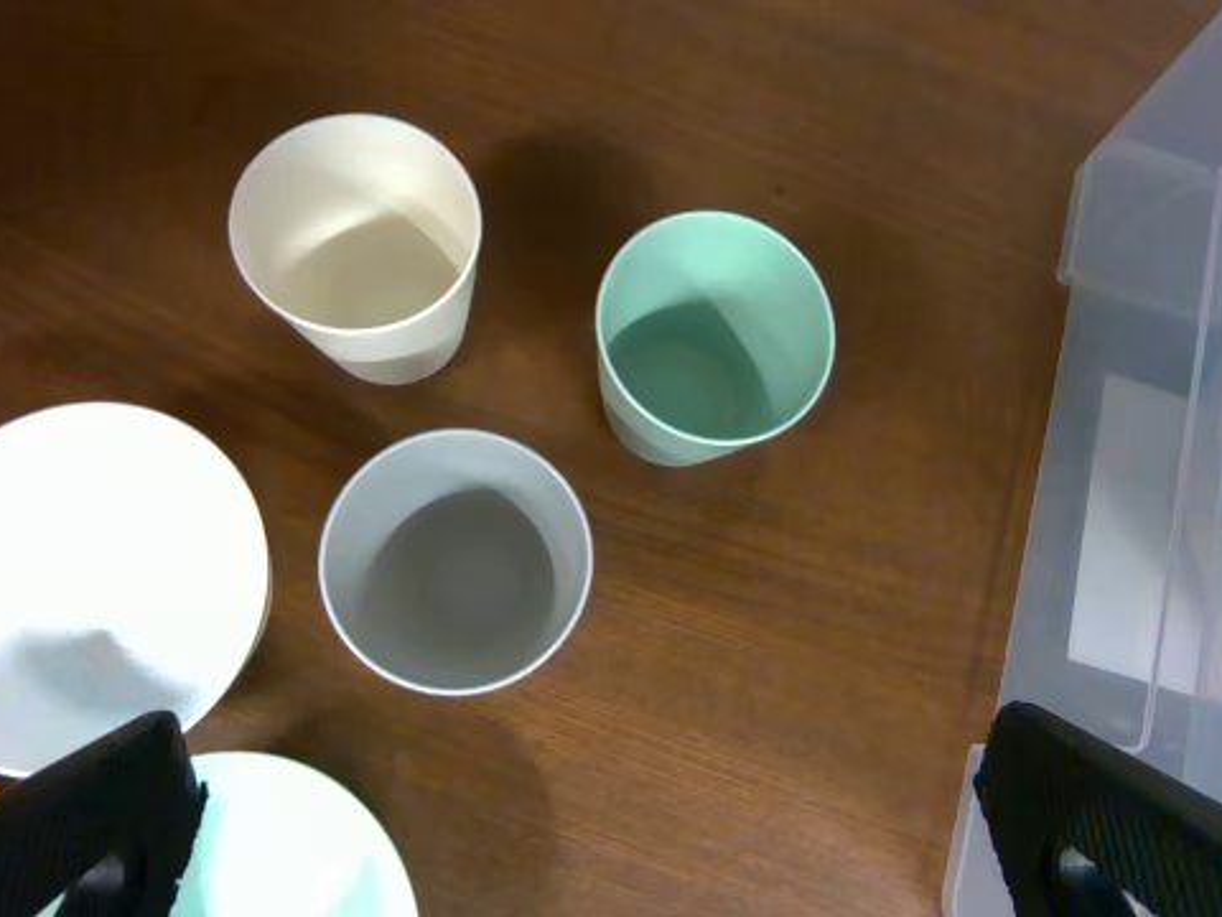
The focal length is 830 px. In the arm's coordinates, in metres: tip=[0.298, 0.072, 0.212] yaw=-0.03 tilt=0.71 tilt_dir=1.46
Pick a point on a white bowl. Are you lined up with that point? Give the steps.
White bowl: pixel (72, 602)
Going straight down, the gripper lands at: (553, 696)
Error right in the image ≈ -0.180 m
Error up in the image ≈ 0.032 m
Image right, in the arm's axes = (cos(yaw), sin(yaw)) = (cos(-0.03), sin(-0.03)) = (1.000, -0.030)
Image up, in the arm's axes = (-sin(yaw), cos(yaw)) = (0.030, 1.000)
Move = error right × image right + error up × image up = -0.180 × (1.000, -0.030) + 0.032 × (0.030, 1.000) = (-0.179, 0.037) m
Target = tip + move = (0.298, 0.072) + (-0.179, 0.037) = (0.119, 0.109) m
Distance to move = √((-0.179)² + 0.037²) = 0.183 m
Lined up (within 0.02 m)? 0.183 ≥ 0.02, so no
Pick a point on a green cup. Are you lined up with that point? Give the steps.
Green cup: pixel (711, 304)
Going straight down, the gripper lands at: (553, 696)
Error right in the image ≈ 0.057 m
Error up in the image ≈ 0.148 m
Image right, in the arm's axes = (cos(yaw), sin(yaw)) = (cos(-0.03), sin(-0.03)) = (1.000, -0.030)
Image up, in the arm's axes = (-sin(yaw), cos(yaw)) = (0.030, 1.000)
Move = error right × image right + error up × image up = 0.057 × (1.000, -0.030) + 0.148 × (0.030, 1.000) = (0.061, 0.146) m
Target = tip + move = (0.298, 0.072) + (0.061, 0.146) = (0.359, 0.218) m
Distance to move = √(0.061² + 0.146²) = 0.158 m
Lined up (within 0.02 m)? 0.158 ≥ 0.02, so no
